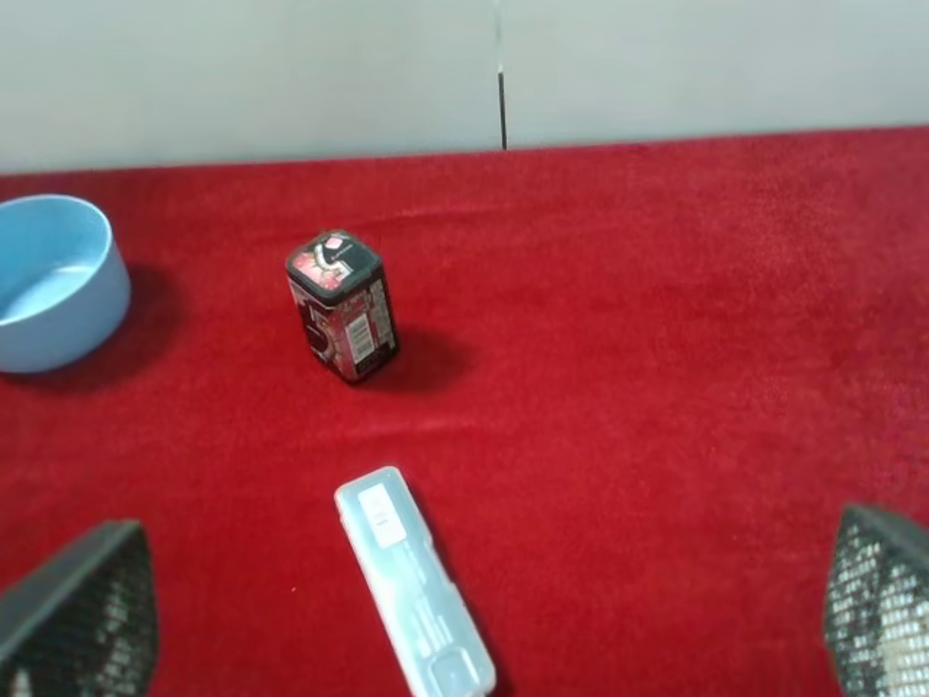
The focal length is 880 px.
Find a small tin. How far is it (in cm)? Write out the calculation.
Location: (337, 276)
Edges: (322, 234), (369, 372)
Span in pixels = √((369 − 322)² + (372 − 234)²) = 146 px
Actual span ≈ 8.3 cm
Distance from the camera = focal length × actual span / span in pixels = 880 × 8.3 / 146 = 50.0 cm
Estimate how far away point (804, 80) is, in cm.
63.2
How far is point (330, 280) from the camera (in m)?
0.46
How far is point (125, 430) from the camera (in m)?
0.51
